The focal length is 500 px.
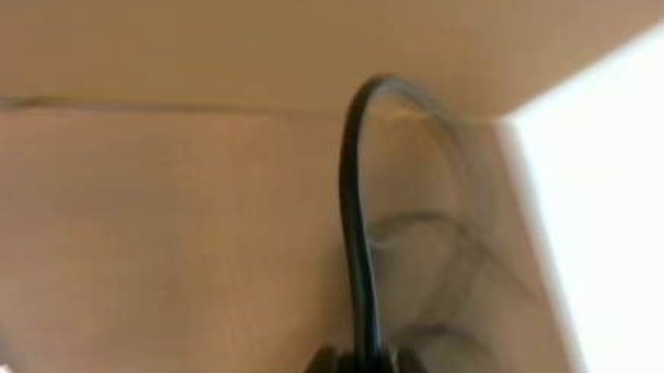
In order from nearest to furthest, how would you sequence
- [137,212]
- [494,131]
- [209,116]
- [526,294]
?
[137,212]
[209,116]
[526,294]
[494,131]

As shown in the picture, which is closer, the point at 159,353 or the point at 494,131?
the point at 159,353

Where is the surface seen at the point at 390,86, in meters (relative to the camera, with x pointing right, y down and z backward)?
(0.046, -0.078, -0.383)

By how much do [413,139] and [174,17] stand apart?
9.71 inches

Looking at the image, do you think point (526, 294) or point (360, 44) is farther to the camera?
point (526, 294)

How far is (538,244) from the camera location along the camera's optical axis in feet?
1.617

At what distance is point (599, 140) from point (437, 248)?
0.185 m

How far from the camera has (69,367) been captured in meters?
0.284

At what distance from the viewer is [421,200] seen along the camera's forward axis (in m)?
0.439

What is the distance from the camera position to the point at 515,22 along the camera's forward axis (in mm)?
344

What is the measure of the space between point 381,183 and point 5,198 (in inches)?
10.40

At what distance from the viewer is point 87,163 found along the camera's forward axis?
0.324 m

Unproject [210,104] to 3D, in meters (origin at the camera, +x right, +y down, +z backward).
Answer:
(-0.089, -0.061, -0.376)

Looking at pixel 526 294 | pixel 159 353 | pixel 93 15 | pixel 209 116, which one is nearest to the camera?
pixel 93 15

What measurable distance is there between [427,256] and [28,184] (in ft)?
0.963

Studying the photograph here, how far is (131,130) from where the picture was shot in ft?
1.129

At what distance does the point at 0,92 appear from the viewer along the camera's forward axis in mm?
313

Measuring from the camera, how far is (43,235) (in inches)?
11.81

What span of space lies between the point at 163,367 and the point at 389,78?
9.78 inches

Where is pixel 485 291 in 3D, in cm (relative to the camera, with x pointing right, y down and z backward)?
(14.0, 9.6, -44.0)

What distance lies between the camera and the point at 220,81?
1.152 ft

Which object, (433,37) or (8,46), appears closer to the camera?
(8,46)

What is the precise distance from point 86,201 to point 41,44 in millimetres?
93
